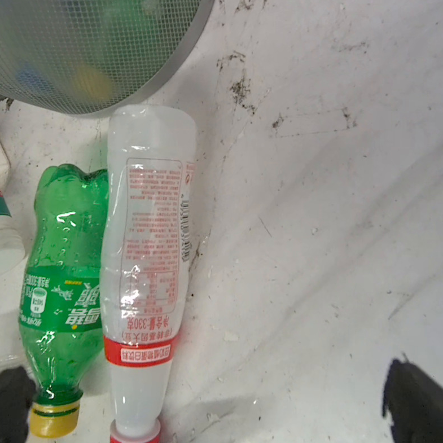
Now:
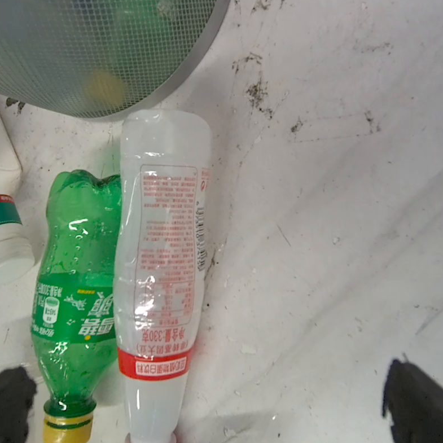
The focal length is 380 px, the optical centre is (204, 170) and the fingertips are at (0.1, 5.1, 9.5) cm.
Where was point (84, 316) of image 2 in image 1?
[71, 306]
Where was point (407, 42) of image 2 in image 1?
[382, 42]
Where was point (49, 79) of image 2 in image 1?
[37, 75]
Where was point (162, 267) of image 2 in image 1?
[147, 257]
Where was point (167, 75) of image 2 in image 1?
[153, 72]
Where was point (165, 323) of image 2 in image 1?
[150, 311]
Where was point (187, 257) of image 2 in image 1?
[172, 247]
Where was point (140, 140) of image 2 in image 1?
[126, 134]
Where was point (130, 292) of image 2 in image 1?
[115, 281]
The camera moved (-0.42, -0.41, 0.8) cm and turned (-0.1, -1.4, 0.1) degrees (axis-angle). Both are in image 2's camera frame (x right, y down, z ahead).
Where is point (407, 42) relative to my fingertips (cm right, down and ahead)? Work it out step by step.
Same point in image 1: (382, 42)
Lens distortion: small
Corrected for the turn = (382, 42) rotated by (0.1, 1.4, -0.1) degrees = (393, 39)
Parallax in x = 393 - 407 = -14 px
Pixels from centre = 393 - 204 = 189 px
Depth = (focal length * move right - pixels from centre * move ahead) / parallax = (380 * (-0.42) - 189 * 0.8) / (-14) = (-159.6 - 151.2) / (-14) = -310.8 / (-14) = 22.2 cm
Right of the camera ≈ 11.9 cm
Down from the camera ≈ -7.0 cm
Offset = (right, down, depth) - fingertips = (11.9, -7.0, 22.2) - (0.1, 5.1, 9.5) = (11.8, -12.1, 12.7) cm
Would the fingertips close on that exact spot? no
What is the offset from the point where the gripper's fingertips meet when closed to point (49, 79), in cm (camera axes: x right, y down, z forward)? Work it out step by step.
Same point in image 1: (37, 75)
Lens distortion: small
Corrected for the turn = (37, 75) rotated by (0.1, 1.4, -0.1) degrees = (48, 76)
Parallax in y = 76 - 79 = -3 px, too small to triangulate
Depth ≈ 23.3 cm
Right of the camera ≈ -9.5 cm
Down from the camera ≈ -5.2 cm
Offset = (right, down, depth) - fingertips = (-9.5, -5.2, 23.3) - (0.1, 5.1, 9.5) = (-9.6, -10.3, 13.8) cm
Would the fingertips close on that exact spot? no
